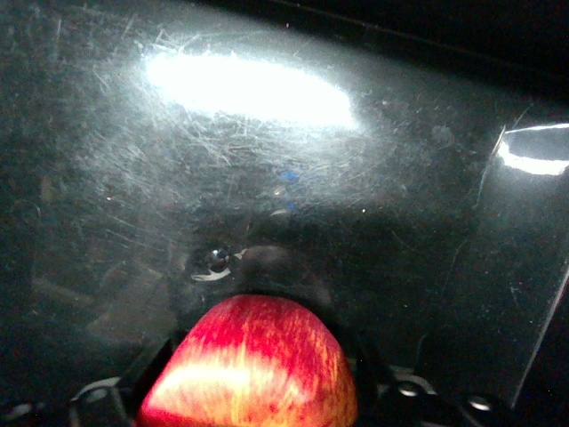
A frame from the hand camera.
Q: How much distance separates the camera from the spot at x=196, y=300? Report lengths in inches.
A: approx. 6.1 inches
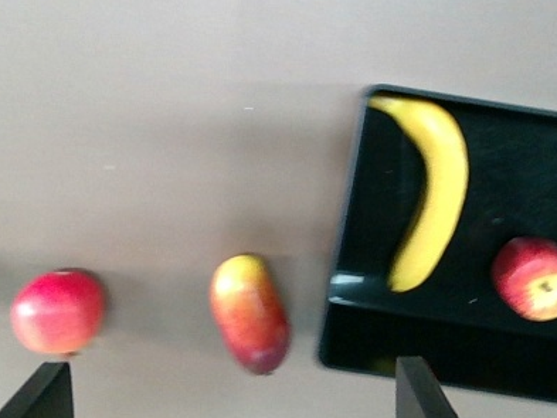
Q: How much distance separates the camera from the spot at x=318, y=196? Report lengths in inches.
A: approx. 20.7 inches
